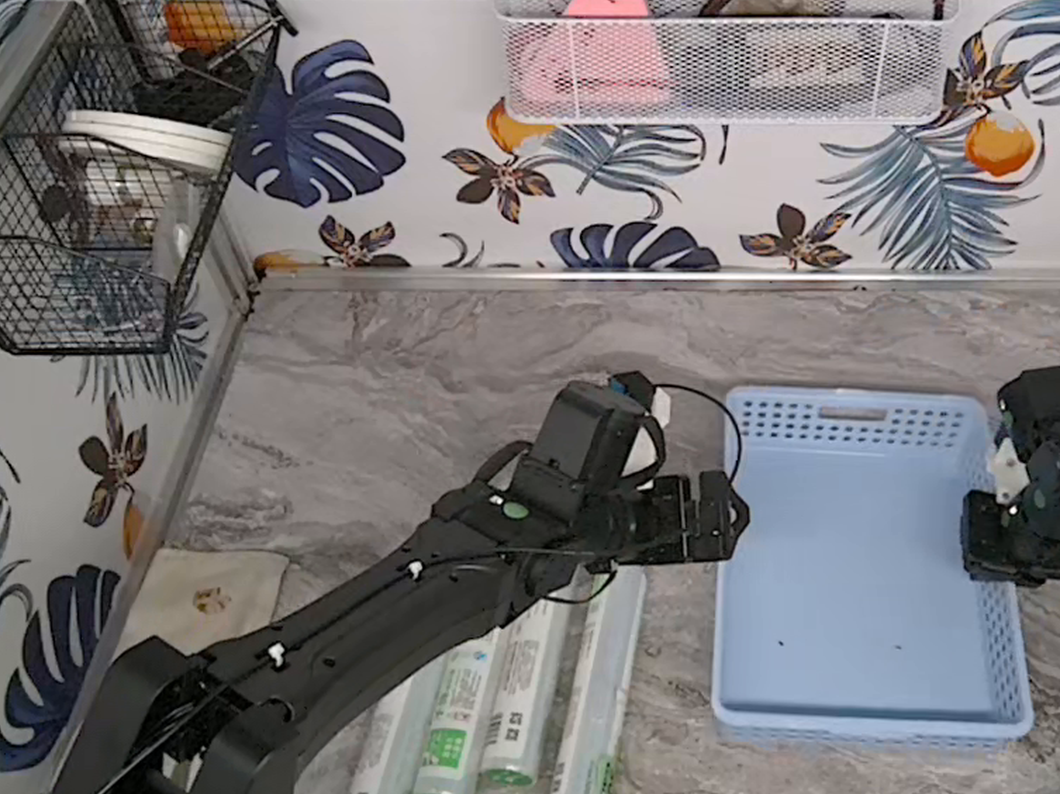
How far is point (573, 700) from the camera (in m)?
0.88
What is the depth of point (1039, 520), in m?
0.83
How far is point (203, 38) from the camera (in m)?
0.98
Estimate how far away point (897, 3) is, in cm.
94.8
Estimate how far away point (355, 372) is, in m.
1.15
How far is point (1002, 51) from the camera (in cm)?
104.0
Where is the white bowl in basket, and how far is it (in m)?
(179, 140), 0.814 m
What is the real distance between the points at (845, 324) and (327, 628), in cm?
79.7
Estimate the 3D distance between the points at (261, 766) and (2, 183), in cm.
57.8
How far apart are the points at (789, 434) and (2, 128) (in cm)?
71.4
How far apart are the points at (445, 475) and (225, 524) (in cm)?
21.6
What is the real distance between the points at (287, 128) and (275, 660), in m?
0.79
